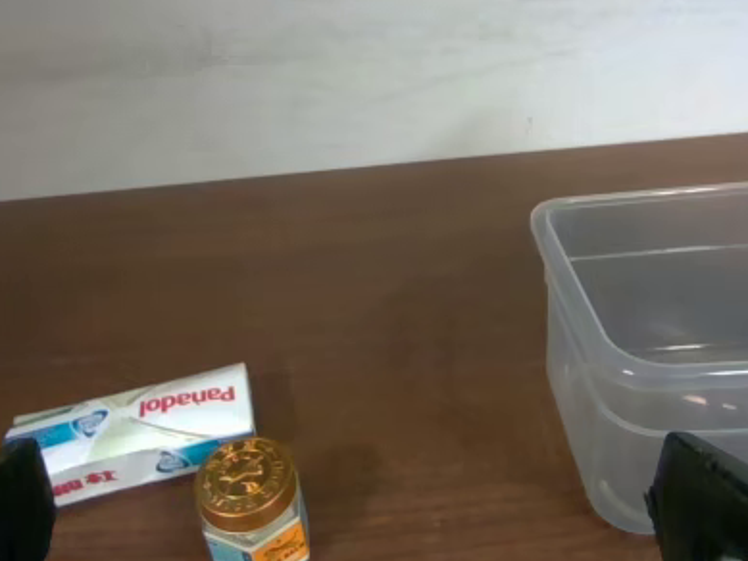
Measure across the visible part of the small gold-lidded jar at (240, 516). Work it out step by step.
Physical size ≈ 4.0 cm
Opposite edges: (202, 525), (303, 502)
Size in pixels = √((303 - 202)² + (525 - 502)²) = 104 px
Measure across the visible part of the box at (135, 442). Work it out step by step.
Physical size ≈ 4.5 cm
Opposite edges: (123, 393), (145, 483)
Size in pixels = √((145 - 123)² + (483 - 393)²) = 93 px
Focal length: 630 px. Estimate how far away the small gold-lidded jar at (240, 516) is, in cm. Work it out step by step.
Distance = focal length × physical size / size in pixels = 630 × 4.0 / 104 = 24.2 cm
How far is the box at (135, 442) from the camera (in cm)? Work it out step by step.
Distance = focal length × physical size / size in pixels = 630 × 4.5 / 93 = 30.5 cm
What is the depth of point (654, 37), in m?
0.567
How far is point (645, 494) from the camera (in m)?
0.241
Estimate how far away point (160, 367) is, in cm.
38.8
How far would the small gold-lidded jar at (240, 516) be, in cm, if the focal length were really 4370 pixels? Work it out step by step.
Distance = focal length × physical size / size in pixels = 4370 × 4.0 / 104 = 168.1 cm
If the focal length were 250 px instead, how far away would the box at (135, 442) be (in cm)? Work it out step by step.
Distance = focal length × physical size / size in pixels = 250 × 4.5 / 93 = 12.1 cm
